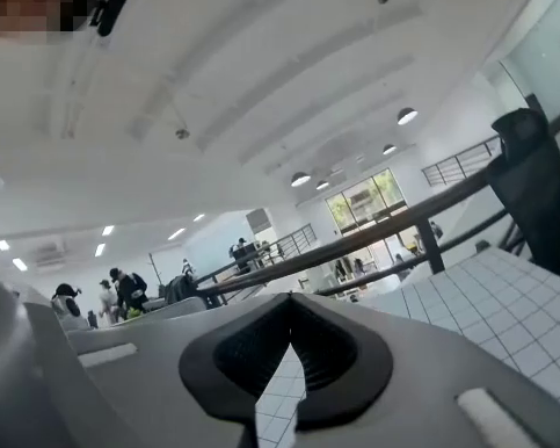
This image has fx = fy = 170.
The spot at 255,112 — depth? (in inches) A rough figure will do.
I'd estimate 122 in.
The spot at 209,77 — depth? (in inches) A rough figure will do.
I'd estimate 79 in.
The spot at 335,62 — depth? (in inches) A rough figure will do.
I'd estimate 94 in.
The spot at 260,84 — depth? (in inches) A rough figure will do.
I'd estimate 99 in.
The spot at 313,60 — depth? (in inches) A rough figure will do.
I'd estimate 87 in.
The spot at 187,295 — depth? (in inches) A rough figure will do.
I'd estimate 46 in.
